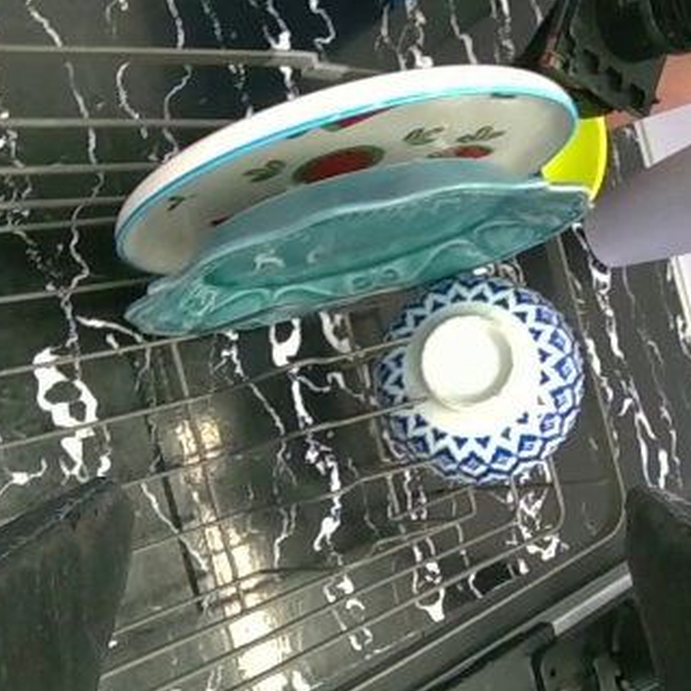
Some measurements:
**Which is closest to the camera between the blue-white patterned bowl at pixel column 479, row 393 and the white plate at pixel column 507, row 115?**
The white plate is closer to the camera.

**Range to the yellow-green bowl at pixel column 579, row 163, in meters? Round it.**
Depth: 0.61 m.

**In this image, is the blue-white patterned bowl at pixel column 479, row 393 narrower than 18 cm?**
Yes

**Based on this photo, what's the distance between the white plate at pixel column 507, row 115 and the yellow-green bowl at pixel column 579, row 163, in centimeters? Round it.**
About 27 cm apart.

